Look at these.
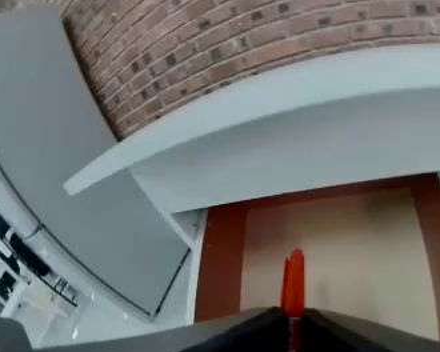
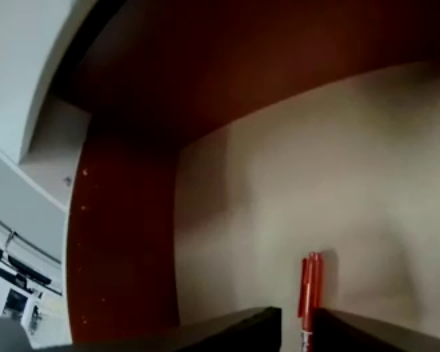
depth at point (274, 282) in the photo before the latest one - 0.26 m
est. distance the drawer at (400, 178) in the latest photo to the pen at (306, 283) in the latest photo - 0.09 m
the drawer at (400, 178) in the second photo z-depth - 0.10 m
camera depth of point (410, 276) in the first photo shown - 0.16 m
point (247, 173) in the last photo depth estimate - 0.17 m
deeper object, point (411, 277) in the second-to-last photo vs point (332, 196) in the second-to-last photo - point (332, 196) in the second-to-last photo
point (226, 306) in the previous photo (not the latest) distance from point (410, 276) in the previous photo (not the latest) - 0.26 m
